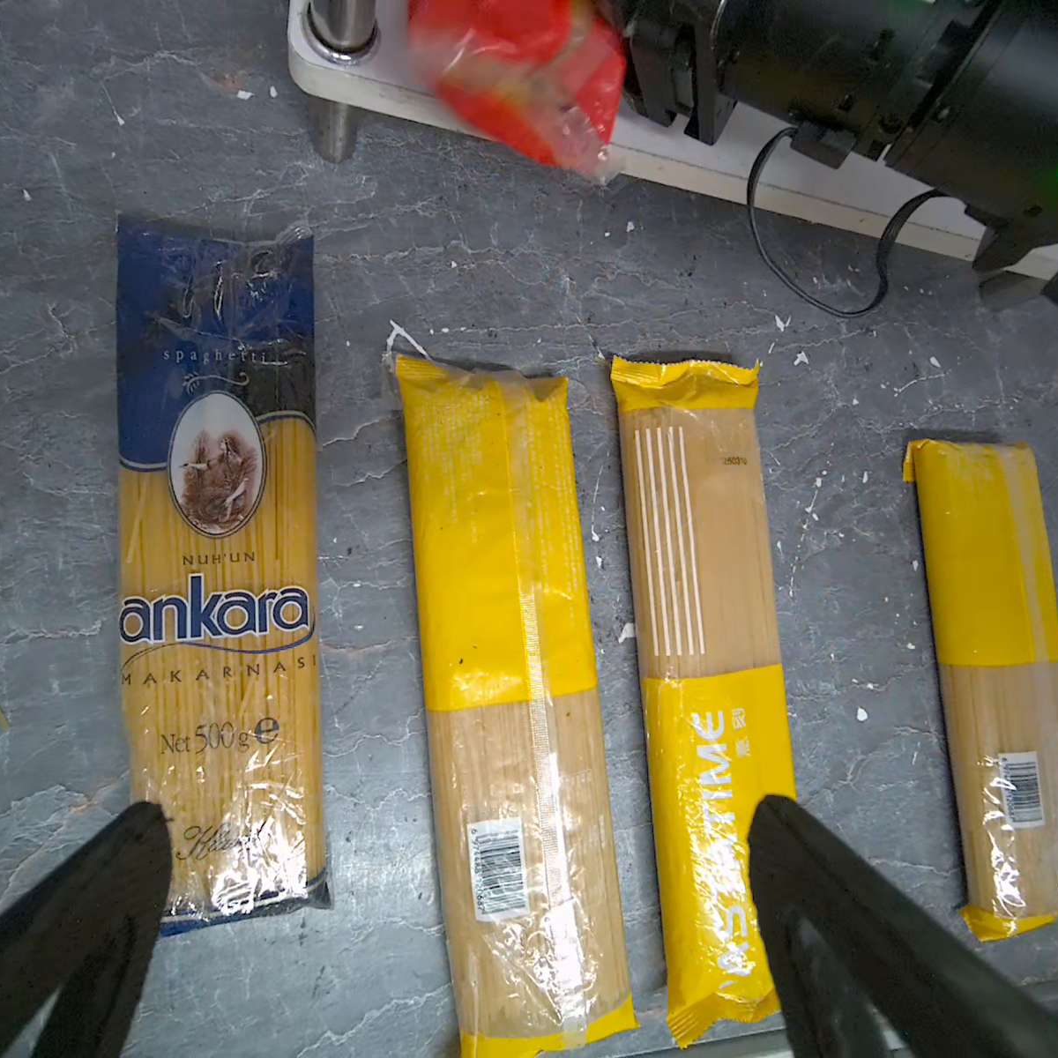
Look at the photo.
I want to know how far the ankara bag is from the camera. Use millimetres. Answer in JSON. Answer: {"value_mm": 239}
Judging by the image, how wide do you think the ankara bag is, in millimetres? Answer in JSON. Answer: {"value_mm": 76}
